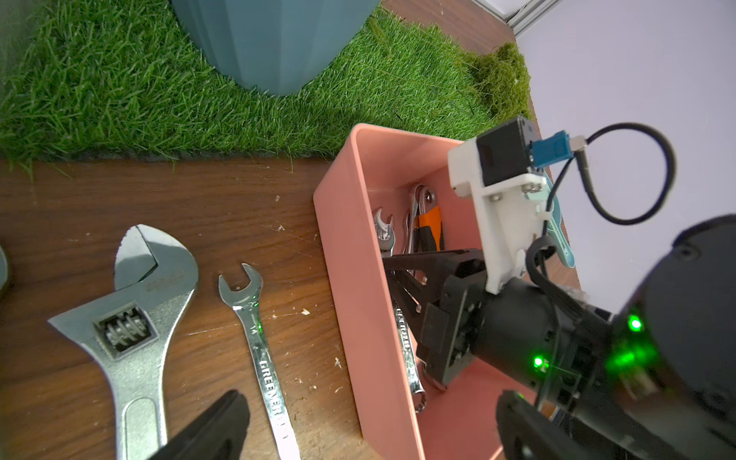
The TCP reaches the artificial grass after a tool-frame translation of 15 centimetres left, 10 centimetres up and 12 centimetres forward.
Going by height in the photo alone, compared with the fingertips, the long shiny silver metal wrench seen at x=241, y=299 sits higher.
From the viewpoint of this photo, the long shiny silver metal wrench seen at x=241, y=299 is 19 centimetres away.
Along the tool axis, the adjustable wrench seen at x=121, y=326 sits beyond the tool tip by 5 centimetres.
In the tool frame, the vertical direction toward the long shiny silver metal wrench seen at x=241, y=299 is down.
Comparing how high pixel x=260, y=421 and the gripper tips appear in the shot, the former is lower.
